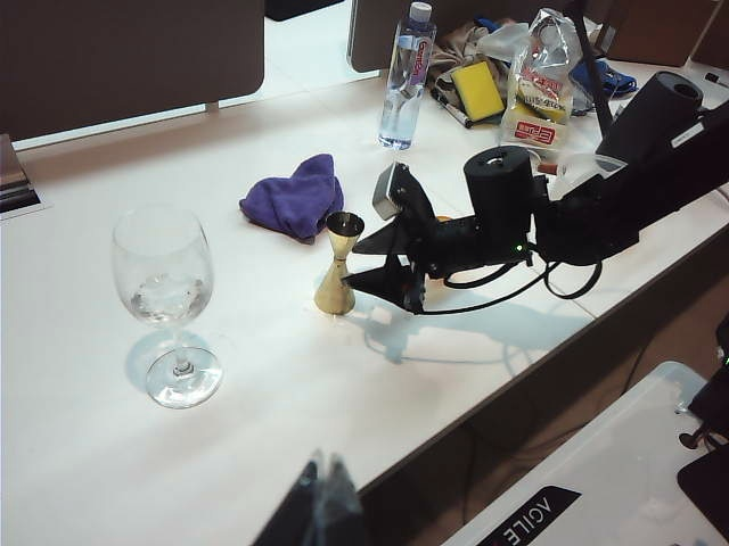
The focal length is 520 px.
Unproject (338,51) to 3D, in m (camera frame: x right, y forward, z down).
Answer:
(-0.082, 1.211, -0.521)

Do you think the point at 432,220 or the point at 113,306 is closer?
the point at 432,220

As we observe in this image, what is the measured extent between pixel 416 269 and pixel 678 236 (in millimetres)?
556

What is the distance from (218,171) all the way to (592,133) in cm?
75.7

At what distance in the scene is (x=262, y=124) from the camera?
0.93 meters

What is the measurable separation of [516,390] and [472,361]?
907 millimetres

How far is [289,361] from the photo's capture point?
0.58m

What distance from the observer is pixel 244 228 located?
0.73m

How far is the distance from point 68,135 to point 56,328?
1.333ft

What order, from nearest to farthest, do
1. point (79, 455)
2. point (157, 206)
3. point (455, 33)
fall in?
point (157, 206)
point (79, 455)
point (455, 33)

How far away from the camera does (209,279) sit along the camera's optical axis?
44.8cm

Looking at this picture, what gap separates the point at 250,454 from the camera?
1.637 ft

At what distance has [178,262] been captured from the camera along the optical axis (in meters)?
0.41

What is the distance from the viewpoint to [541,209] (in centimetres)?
49.7

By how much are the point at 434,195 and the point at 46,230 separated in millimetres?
559

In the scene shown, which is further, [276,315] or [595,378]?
[595,378]

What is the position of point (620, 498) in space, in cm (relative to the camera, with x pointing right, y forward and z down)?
(24.8, 52.4, 22.7)

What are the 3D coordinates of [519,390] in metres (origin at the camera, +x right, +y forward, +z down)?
(0.408, 1.450, 0.326)

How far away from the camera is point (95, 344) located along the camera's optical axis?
563mm

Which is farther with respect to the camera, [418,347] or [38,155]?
[38,155]

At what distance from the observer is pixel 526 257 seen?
52.6 centimetres

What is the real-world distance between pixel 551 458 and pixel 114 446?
43.6 centimetres

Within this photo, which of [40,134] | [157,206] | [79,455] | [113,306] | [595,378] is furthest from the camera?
[595,378]
